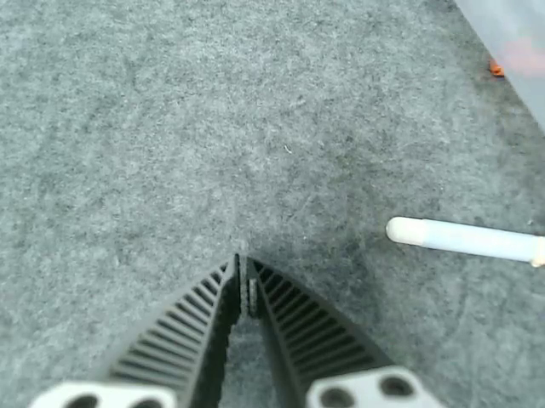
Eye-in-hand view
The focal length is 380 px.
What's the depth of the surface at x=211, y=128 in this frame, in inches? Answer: 7in.
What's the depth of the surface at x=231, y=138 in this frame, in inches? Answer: 7in.
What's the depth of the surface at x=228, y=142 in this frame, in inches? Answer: 7in.
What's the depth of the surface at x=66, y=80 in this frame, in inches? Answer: 7in.
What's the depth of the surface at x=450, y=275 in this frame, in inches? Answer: 7in.
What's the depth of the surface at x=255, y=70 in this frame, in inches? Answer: 8in.
